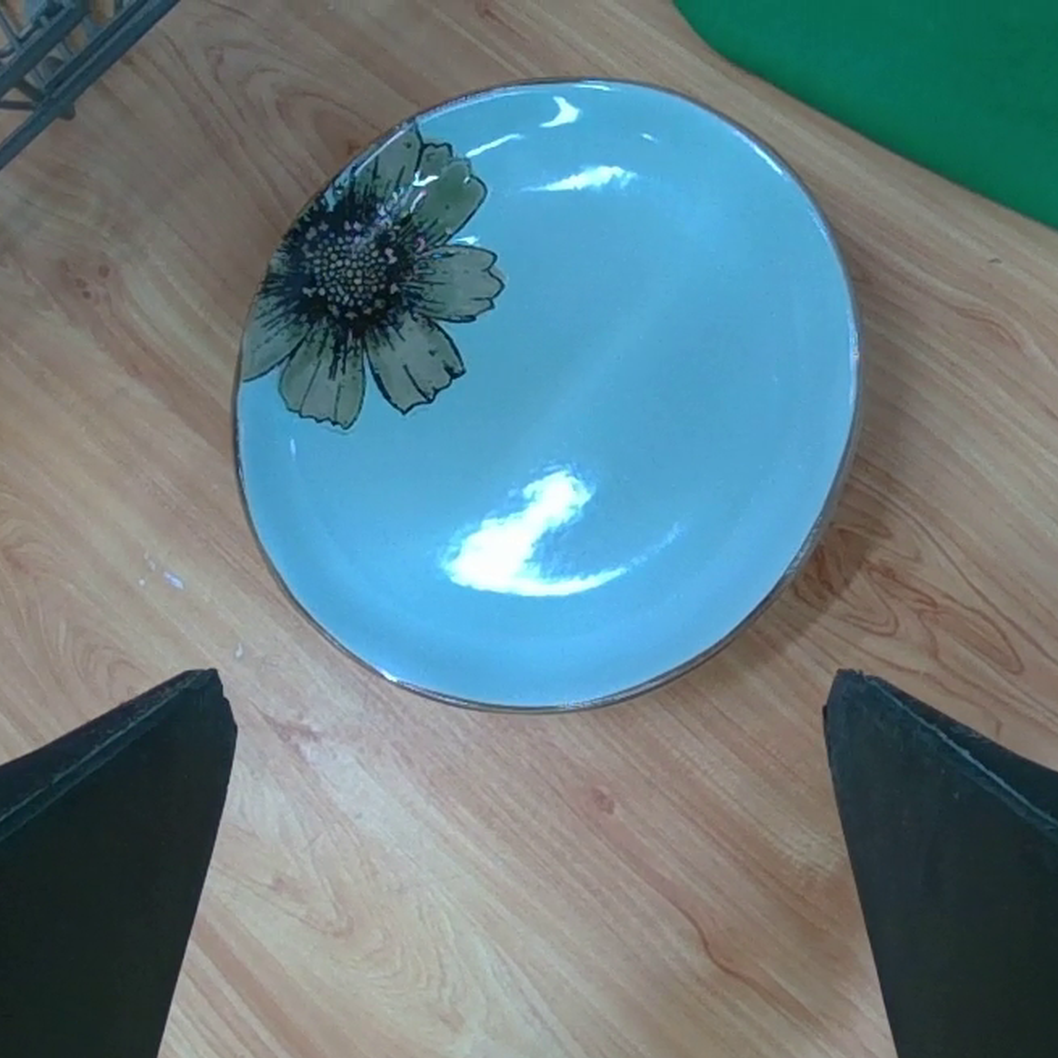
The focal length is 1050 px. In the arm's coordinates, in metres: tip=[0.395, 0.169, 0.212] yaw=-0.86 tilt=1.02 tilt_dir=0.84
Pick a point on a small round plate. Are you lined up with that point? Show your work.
Small round plate: at (546, 398)
Going straight down, the gripper lands at: (659, 701)
Offset right in the picture: about -0.032 m
Offset up in the picture: about 0.096 m
Picture right, in the arm's axes = (cos(yaw), sin(yaw)) = (cos(-0.86), sin(-0.86)) = (0.652, -0.758)
Picture up, in the arm's axes = (-sin(yaw), cos(yaw)) = (0.758, 0.652)
Move = offset right * picture right + offset up * picture up = -0.032 * (0.652, -0.758) + 0.096 * (0.758, 0.652) = (0.052, 0.087) m
New position = tip + move = (0.395, 0.169) + (0.052, 0.087) = (0.447, 0.256) m
Length of the move = sqrt(0.052^2 + 0.087^2) = 0.101 m
Lined up (within 0.02 m)? 0.101 >= 0.02, so no
